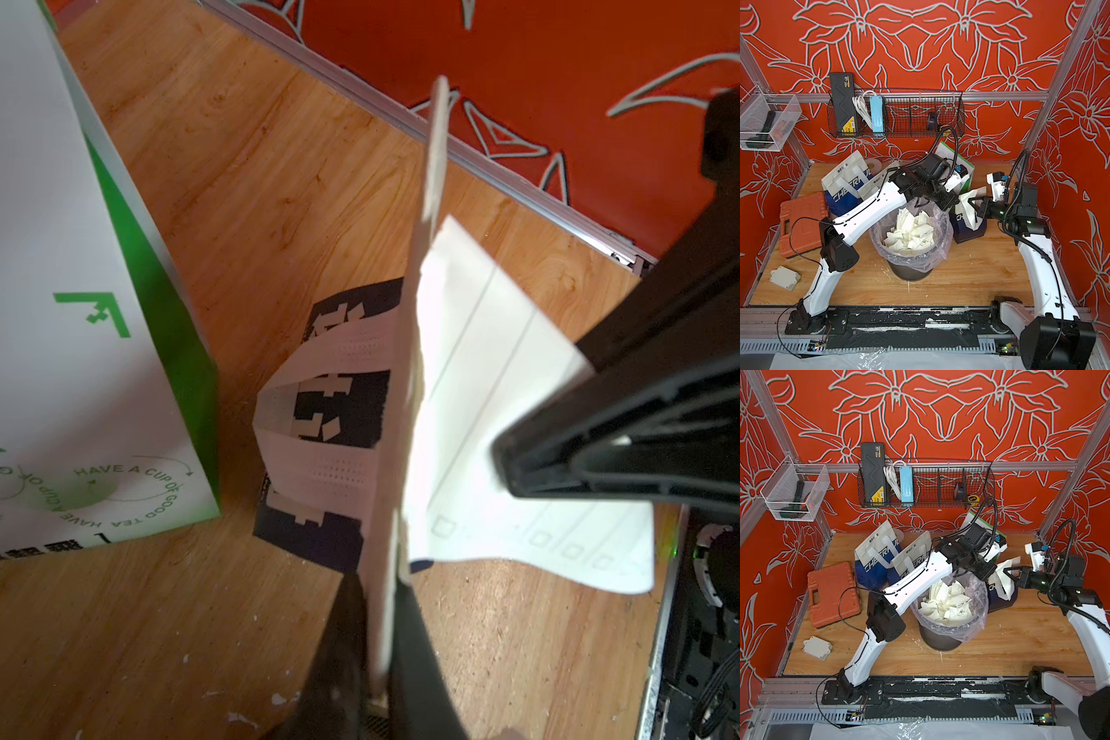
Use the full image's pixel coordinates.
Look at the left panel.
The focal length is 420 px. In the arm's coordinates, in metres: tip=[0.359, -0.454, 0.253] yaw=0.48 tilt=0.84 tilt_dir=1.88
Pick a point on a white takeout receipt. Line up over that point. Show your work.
White takeout receipt: at (474, 384)
Spot straight below the gripper: (375, 592)
Gap right in the picture ≈ 0.014 m
Gap up in the picture ≈ 0.039 m
Picture right, in the arm's axes = (cos(yaw), sin(yaw)) = (cos(0.48), sin(0.48)) = (0.887, 0.462)
Picture up, in the arm's axes = (-sin(yaw), cos(yaw)) = (-0.462, 0.887)
Move = gap right × picture right + gap up × picture up = 0.014 × (0.887, 0.462) + 0.039 × (-0.462, 0.887) = (-0.006, 0.041) m
New position = tip + move = (0.359, -0.454) + (-0.006, 0.041) = (0.353, -0.413) m
Length of the move = √((-0.006)² + 0.041²) = 0.041 m
Lined up already (within 0.02 m)? 0.041 ≥ 0.02, so no
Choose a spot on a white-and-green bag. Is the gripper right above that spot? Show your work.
White-and-green bag: at (0, 321)
Spot straight below the gripper: (375, 592)
Gap right in the picture ≈ -0.117 m
Gap up in the picture ≈ 0.071 m
Picture right, in the arm's axes = (cos(yaw), sin(yaw)) = (cos(0.48), sin(0.48)) = (0.887, 0.462)
Picture up, in the arm's axes = (-sin(yaw), cos(yaw)) = (-0.462, 0.887)
Move = gap right × picture right + gap up × picture up = -0.117 × (0.887, 0.462) + 0.071 × (-0.462, 0.887) = (-0.137, 0.009) m
New position = tip + move = (0.359, -0.454) + (-0.137, 0.009) = (0.222, -0.445) m
Length of the move = √((-0.137)² + 0.009²) = 0.137 m
Lined up (within 0.02 m)? 0.137 ≥ 0.02, so no
